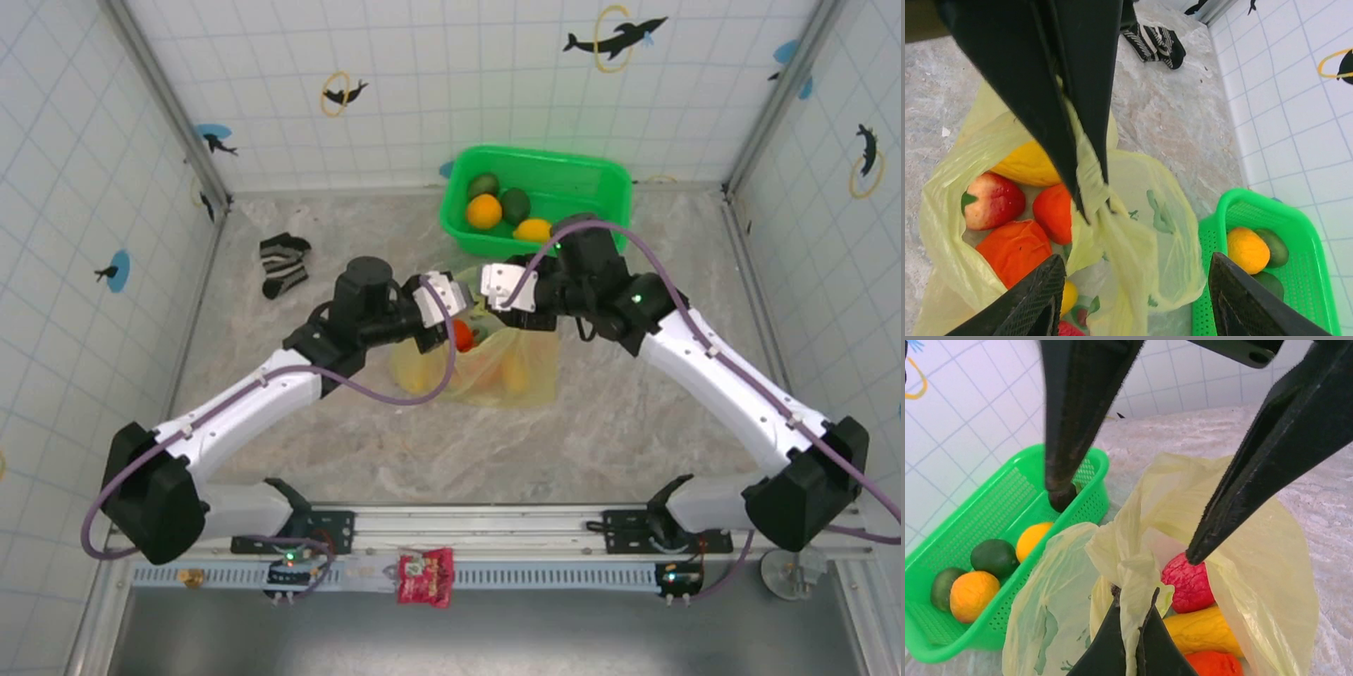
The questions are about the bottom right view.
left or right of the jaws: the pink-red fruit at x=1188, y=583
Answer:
Right.
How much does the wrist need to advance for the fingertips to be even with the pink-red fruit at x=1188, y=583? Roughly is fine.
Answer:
6 in.
